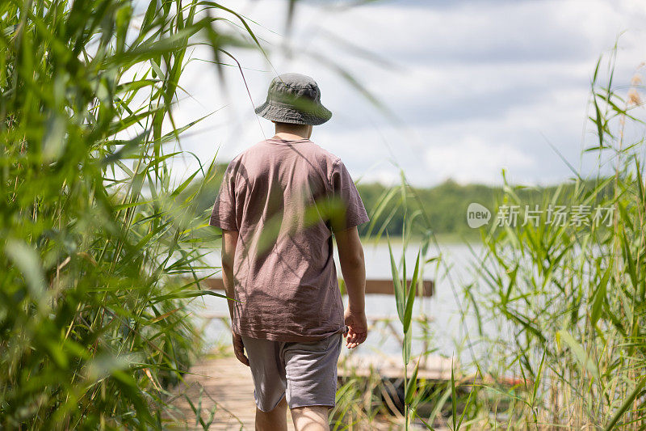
Camera distance of pixel (x=278, y=349)?

11.9 ft

What's the camera's distance to the short sleeve at (x=346, y=200)?

11.5 ft

How far is pixel (x=548, y=212) from where the picture was taken?

14.4 ft

How far is pixel (x=288, y=182) from me, looking through this camera?

11.4 ft

how far away is pixel (x=643, y=238) from the camera in this shot

12.9 ft

